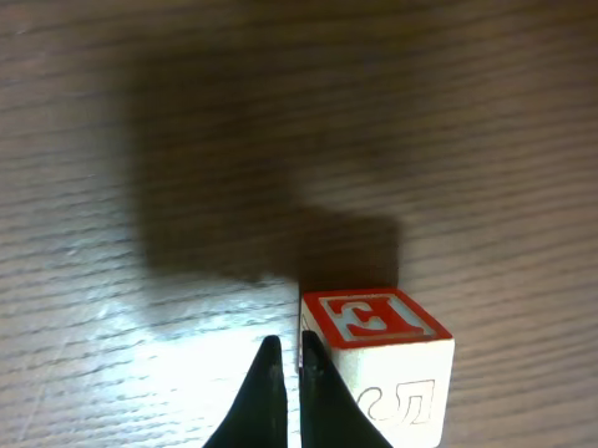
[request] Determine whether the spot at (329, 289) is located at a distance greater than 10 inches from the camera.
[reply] No
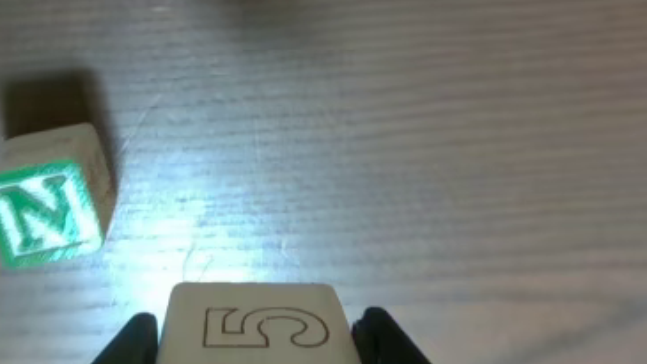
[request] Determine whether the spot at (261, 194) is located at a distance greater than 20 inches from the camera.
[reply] No
